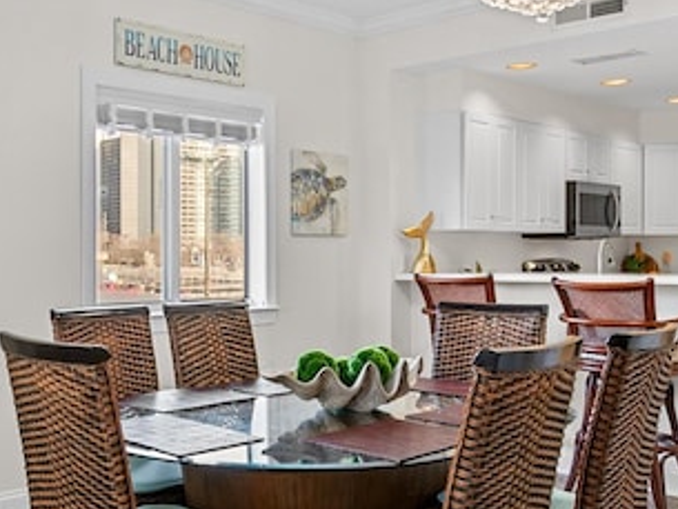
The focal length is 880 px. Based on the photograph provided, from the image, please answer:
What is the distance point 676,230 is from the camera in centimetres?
750

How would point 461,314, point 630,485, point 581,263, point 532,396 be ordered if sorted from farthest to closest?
1. point 581,263
2. point 461,314
3. point 630,485
4. point 532,396

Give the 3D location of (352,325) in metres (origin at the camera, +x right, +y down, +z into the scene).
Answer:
(0.08, 0.44, 5.42)

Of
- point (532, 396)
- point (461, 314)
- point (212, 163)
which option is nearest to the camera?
point (532, 396)

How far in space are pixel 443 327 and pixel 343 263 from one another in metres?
2.03

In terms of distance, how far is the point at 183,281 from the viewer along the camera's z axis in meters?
4.61

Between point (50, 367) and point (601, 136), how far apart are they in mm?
5969

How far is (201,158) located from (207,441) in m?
2.75

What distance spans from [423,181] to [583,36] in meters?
1.36

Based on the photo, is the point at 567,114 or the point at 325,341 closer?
the point at 325,341

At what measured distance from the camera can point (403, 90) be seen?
5483 mm

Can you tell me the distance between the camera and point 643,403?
7.21 feet

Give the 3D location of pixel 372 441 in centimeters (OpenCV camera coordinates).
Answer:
(8, 47, 219)

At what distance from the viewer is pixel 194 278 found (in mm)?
4671

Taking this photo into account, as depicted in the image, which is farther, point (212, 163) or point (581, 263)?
point (581, 263)

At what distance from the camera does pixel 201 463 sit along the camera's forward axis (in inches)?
77.4

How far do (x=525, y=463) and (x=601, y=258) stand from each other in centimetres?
589

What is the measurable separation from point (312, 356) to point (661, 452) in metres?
2.31

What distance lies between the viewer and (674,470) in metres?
4.47

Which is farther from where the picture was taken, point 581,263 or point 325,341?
point 581,263

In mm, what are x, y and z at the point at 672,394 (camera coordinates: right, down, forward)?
(1616, 684, 4325)

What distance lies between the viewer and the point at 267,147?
4.91 metres

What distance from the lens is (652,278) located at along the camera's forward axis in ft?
13.1
